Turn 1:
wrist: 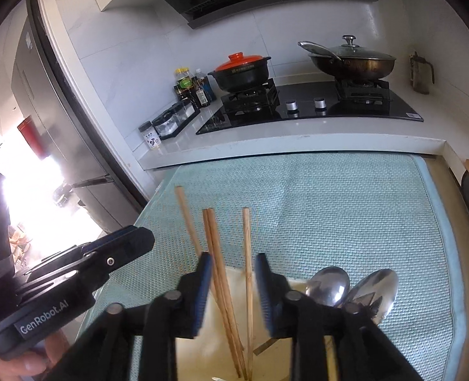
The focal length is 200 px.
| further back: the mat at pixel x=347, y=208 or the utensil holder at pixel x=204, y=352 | The mat |
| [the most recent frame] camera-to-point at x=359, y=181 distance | 354mm |
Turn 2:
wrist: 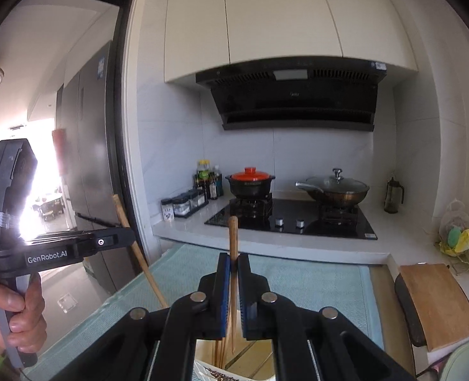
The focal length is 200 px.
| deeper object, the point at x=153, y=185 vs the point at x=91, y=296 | The point at x=91, y=296 |
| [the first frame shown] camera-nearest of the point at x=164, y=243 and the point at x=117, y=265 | The point at x=117, y=265 |
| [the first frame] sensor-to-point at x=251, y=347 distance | 199mm |
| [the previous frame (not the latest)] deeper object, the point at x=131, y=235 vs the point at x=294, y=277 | The point at x=294, y=277 |
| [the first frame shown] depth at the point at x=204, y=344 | 224mm |
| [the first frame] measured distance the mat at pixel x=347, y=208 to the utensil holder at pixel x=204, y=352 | 347mm |
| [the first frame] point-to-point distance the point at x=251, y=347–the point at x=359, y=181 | 368mm |
